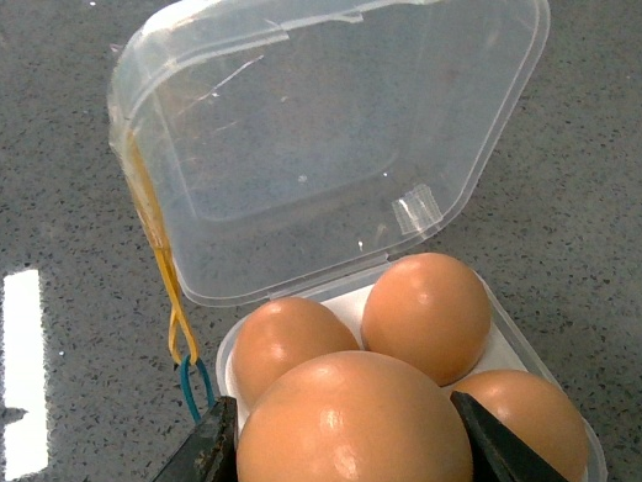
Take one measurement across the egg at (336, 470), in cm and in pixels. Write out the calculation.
Real span ≈ 3.8 cm
Endpoints: (237, 470), (472, 470)
Apparent span = 472 - 237 = 235 px
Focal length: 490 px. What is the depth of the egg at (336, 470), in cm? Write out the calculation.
Distance from the camera = focal length · real span / apparent span = 490 · 3.8 / 235 = 7.9 cm
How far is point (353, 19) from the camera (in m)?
0.093
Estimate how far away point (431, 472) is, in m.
0.075
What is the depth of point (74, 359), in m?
0.212
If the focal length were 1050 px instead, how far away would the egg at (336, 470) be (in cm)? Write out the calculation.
Distance from the camera = focal length · real span / apparent span = 1050 · 3.8 / 235 = 17.0 cm
